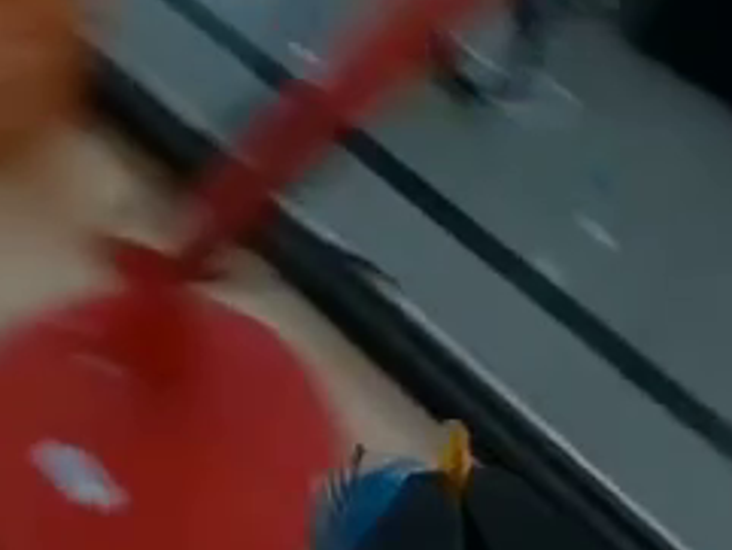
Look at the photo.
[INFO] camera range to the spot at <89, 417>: 342 millimetres.
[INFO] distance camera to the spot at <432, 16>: 308 millimetres.
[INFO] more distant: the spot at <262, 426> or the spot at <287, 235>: The spot at <287, 235>.
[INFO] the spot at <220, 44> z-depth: 2111 millimetres.
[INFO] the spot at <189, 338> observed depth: 338 millimetres.
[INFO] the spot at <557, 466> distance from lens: 392 millimetres.
